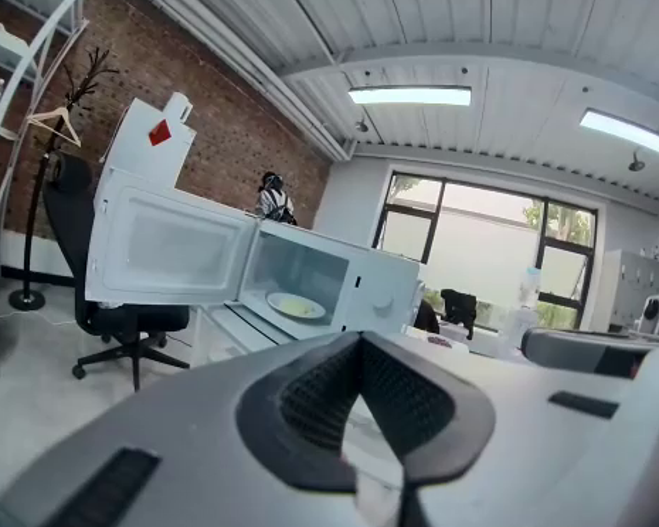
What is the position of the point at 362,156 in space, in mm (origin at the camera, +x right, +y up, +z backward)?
(493, 1687, -3059)

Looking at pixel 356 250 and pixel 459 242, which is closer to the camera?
pixel 356 250

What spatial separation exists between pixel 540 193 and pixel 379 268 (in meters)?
3.19

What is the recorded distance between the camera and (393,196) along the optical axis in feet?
9.66

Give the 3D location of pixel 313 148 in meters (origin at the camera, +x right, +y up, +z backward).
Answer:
(-0.264, 1.691, -2.862)

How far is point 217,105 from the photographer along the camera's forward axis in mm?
1643

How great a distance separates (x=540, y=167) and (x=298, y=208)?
334.9 centimetres

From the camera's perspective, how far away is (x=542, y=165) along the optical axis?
1705 mm

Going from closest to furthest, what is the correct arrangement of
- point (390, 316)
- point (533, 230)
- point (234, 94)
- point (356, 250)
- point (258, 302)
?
point (390, 316) < point (356, 250) < point (258, 302) < point (234, 94) < point (533, 230)

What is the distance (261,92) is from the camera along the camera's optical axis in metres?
1.89

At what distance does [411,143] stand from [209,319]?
307.0 centimetres

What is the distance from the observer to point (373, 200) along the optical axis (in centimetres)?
296.1

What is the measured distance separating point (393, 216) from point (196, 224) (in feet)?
9.40

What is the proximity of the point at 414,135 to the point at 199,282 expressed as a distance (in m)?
2.89

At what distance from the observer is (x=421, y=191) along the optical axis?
9.007 ft

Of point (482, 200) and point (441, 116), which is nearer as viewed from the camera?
point (441, 116)

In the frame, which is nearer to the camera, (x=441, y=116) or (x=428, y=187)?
(x=441, y=116)

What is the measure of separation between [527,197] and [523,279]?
118.8cm

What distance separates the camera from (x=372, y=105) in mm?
2041

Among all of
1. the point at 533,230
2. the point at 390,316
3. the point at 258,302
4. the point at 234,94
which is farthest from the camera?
the point at 533,230

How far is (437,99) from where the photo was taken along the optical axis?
1250 mm

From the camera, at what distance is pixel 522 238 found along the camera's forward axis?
6.909 ft

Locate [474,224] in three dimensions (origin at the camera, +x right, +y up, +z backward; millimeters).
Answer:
(1907, 469, -2405)
